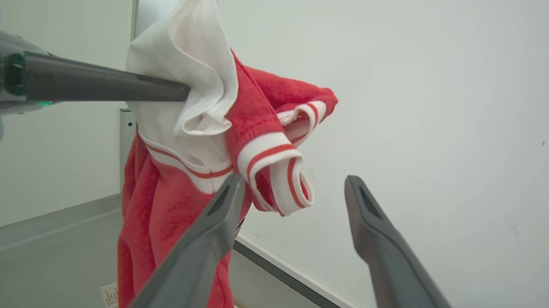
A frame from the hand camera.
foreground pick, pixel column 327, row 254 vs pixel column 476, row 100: pixel column 476, row 100
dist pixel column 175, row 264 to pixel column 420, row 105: 553 millimeters
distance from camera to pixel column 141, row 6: 838 millimeters
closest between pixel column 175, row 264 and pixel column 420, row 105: pixel column 175, row 264
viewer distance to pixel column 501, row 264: 443 millimeters
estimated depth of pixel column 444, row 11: 450 millimeters
